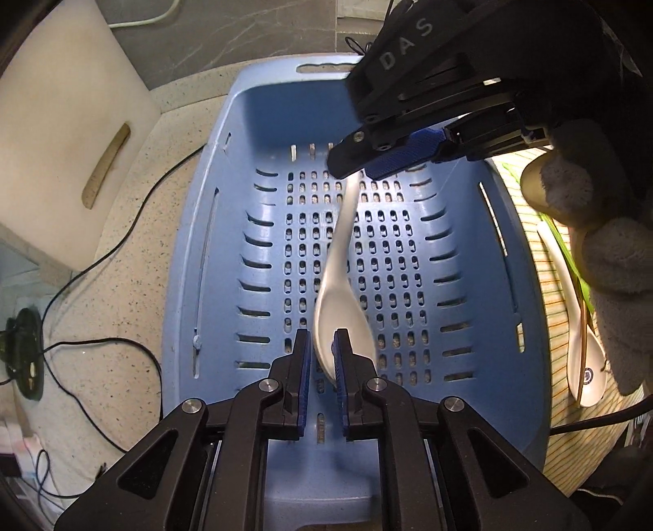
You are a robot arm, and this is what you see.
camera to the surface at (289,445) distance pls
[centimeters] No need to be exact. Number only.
13
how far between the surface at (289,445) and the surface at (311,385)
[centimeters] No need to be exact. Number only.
4
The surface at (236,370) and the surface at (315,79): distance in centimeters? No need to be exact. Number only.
22
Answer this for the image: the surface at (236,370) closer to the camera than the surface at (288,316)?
yes
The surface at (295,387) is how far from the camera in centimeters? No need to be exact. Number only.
8
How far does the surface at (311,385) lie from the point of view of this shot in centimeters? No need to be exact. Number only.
15
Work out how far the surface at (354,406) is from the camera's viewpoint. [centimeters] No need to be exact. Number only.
7
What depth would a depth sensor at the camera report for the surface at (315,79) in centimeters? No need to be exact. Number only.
16
